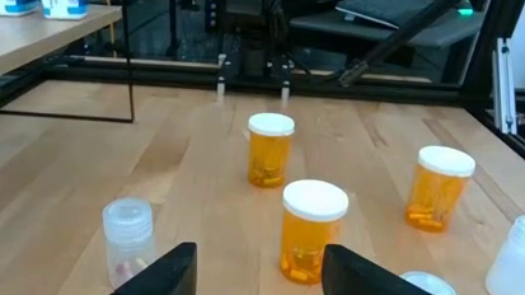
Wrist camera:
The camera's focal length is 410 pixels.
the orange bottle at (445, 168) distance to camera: 0.341 m
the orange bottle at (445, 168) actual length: 0.074 m
